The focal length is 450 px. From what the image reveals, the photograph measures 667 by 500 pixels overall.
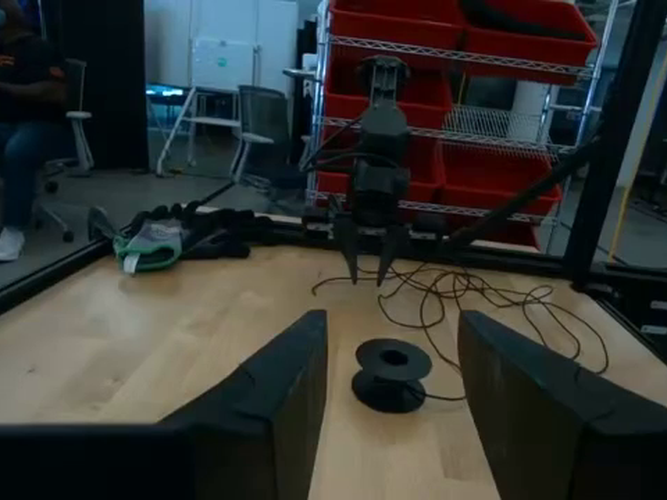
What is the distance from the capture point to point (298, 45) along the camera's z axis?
4513 millimetres

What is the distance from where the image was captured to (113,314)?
0.483 meters

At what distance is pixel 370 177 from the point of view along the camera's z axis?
54.4 cm

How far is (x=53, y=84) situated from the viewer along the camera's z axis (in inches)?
105.88

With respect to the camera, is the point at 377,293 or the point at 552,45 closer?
the point at 377,293

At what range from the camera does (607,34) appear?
178.5 cm

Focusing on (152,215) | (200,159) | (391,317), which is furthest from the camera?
(200,159)

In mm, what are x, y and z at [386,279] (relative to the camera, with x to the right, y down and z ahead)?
(78, 43, 650)

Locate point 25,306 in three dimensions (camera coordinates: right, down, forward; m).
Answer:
(-0.325, 0.060, 0.487)

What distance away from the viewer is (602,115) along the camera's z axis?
2.151ft

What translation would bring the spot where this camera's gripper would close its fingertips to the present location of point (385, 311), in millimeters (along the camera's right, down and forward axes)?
(49, 56, 445)

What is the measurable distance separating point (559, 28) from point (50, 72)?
274.7cm

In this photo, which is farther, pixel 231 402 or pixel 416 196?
pixel 416 196

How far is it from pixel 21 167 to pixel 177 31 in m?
2.645

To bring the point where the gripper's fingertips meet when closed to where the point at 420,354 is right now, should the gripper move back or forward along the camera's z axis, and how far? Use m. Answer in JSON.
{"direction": "forward", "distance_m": 0.287}

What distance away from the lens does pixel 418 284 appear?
25.52 inches

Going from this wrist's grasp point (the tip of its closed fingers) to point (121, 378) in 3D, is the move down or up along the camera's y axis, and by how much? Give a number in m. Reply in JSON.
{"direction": "down", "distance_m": 0.088}

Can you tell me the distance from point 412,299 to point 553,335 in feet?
0.586

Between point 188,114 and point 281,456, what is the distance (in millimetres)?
5186

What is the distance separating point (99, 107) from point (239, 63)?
4.681ft

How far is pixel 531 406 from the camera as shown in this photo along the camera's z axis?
0.230ft

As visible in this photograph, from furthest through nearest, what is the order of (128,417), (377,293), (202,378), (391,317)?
(377,293), (391,317), (202,378), (128,417)

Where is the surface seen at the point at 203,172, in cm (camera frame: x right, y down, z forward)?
(-131.1, -78.1, 462.2)

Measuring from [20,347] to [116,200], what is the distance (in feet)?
10.515

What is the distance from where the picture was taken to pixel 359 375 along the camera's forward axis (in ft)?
1.361

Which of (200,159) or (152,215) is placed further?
(200,159)

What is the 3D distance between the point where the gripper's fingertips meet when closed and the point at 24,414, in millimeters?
344
